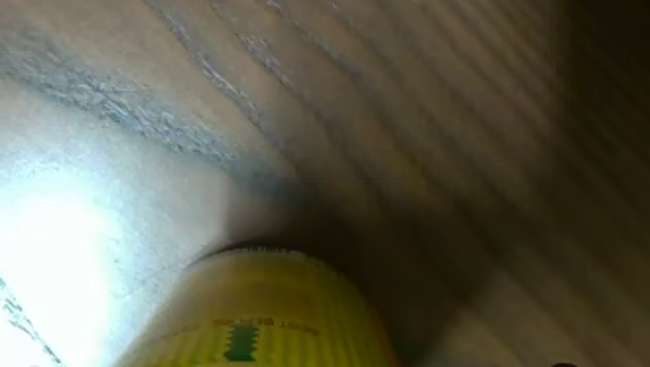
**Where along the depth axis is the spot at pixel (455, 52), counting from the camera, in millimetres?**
Around 145 millimetres

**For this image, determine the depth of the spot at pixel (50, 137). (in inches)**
Around 5.6 inches

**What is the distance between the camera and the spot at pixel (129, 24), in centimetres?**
Around 14.1 centimetres

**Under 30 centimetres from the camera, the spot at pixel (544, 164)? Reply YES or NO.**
YES

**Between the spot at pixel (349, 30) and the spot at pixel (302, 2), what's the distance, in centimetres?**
Around 1.2 centimetres

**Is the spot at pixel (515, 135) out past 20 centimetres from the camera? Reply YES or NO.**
NO

